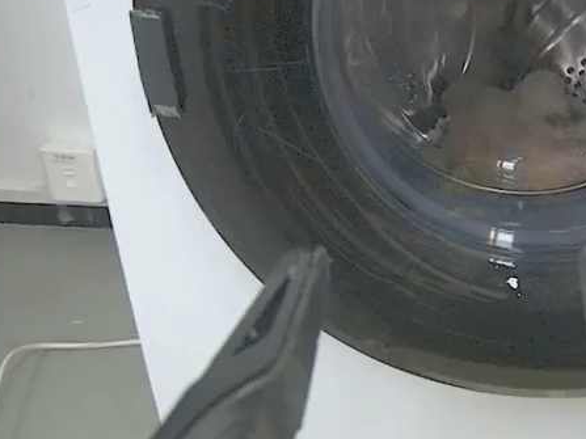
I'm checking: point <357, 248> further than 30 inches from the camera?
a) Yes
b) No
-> b) No
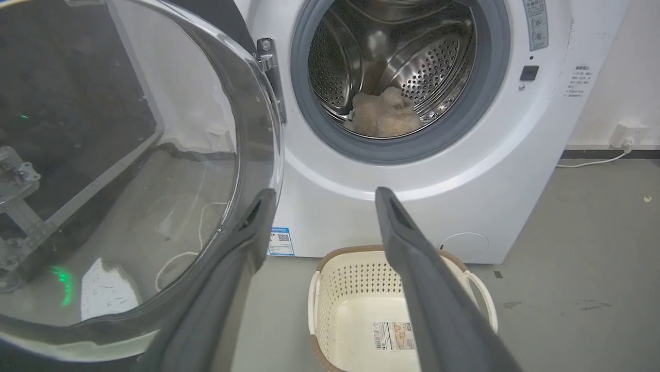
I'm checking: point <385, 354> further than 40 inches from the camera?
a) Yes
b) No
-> b) No
